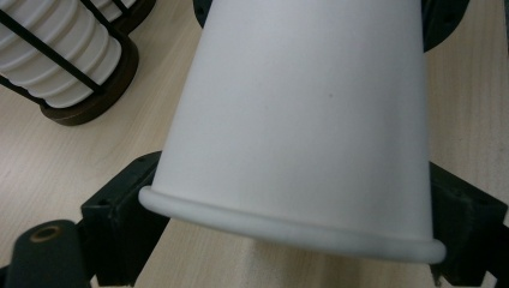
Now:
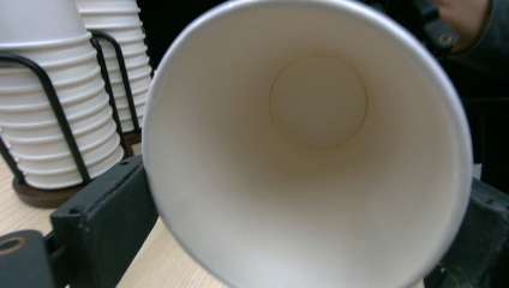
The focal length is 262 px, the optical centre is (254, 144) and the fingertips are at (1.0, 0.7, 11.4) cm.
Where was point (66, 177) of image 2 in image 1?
[75, 90]
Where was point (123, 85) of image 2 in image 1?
out of view
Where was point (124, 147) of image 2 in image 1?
[118, 38]
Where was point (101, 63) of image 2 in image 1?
out of view
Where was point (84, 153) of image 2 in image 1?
[73, 60]
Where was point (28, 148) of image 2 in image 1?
[21, 72]
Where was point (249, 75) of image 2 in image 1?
out of view
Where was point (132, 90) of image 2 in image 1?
out of view
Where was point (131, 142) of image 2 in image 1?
[126, 30]
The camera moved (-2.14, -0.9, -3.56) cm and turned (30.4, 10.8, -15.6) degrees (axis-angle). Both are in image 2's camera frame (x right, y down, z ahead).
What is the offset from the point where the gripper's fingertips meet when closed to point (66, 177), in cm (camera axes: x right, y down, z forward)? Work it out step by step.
Same point in image 1: (75, 90)
Lens distortion: small
Without the rotation = (75, 90) rotated by (-30.4, -10.8, 15.6) degrees = (1, 172)
Disparity in x = 1 − 66 = -65 px
Pixels from centre = 1 − 254 = -253 px
Depth = (focal length × move right − pixels from centre × move ahead) / disparity = (262 × (-2.14) − (-253) × (-3.56)) / (-65) = (-560.68 − 900.68) / (-65) = -1461.36 / (-65) = 22.5 cm
Right of the camera ≈ -16.4 cm
Down from the camera ≈ 2.8 cm
Offset = (right, down, depth) − fingertips = (-16.4, 2.8, 22.5) − (1.0, 0.7, 11.4) = (-17.4, 2.1, 11.1) cm
Between the fingers? no
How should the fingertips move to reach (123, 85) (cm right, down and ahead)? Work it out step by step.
Same point in image 1: out of view, so can't triangulate
Depth ≈ 29.1 cm
Right of the camera ≈ -14.8 cm
Down from the camera ≈ -6.6 cm
Offset = (right, down, depth) − fingertips = (-14.8, -6.6, 29.1) − (1.0, 0.7, 11.4) = (-15.8, -7.3, 17.7) cm
Between the fingers? no
